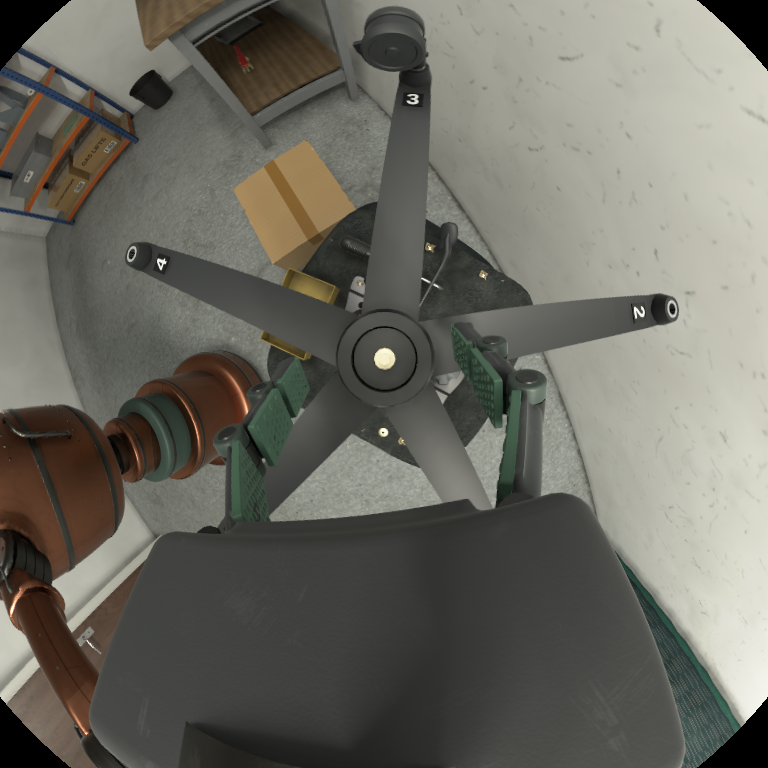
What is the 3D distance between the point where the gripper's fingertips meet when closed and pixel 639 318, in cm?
24.2

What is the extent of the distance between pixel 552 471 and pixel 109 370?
2.652m

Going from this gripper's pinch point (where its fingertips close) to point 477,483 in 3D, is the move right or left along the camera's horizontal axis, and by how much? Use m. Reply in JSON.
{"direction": "right", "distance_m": 0.084}

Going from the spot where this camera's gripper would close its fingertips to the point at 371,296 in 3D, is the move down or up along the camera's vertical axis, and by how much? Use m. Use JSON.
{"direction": "up", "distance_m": 0.056}

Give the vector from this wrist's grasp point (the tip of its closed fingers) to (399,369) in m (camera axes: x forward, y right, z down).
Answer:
(0.042, 0.016, -0.001)

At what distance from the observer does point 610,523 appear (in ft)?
3.694

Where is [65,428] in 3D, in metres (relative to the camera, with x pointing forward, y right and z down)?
(0.381, -0.700, 0.098)

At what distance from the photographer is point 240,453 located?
104 millimetres

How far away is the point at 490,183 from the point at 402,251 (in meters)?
0.856

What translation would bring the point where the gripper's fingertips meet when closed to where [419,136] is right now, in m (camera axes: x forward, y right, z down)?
(0.017, 0.034, -0.197)

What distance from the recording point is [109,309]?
127.9 centimetres

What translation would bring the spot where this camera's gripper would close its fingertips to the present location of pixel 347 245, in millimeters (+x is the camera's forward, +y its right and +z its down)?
(410, -72, -283)

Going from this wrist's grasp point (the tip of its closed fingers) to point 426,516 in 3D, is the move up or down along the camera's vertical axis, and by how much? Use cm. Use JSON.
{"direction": "down", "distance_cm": 3.3}

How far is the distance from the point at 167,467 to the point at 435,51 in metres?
1.474

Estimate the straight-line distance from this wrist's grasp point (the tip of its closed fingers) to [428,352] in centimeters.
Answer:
5.0

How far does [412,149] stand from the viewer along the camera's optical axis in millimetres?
192

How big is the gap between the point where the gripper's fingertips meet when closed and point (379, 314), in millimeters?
50

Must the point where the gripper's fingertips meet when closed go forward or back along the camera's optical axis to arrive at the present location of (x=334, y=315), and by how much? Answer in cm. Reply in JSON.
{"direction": "forward", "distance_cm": 4.9}

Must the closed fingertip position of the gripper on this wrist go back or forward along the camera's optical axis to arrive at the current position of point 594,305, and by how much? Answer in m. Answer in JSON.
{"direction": "forward", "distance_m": 0.032}

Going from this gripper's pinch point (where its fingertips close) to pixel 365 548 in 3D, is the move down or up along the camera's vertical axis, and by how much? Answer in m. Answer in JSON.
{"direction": "down", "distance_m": 0.035}
